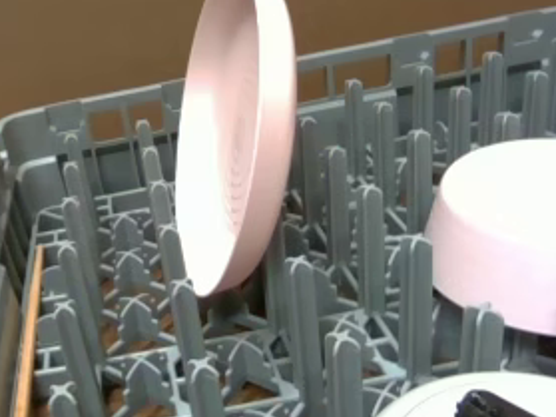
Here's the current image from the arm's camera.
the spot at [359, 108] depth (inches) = 21
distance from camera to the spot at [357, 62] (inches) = 22
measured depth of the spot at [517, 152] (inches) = 14
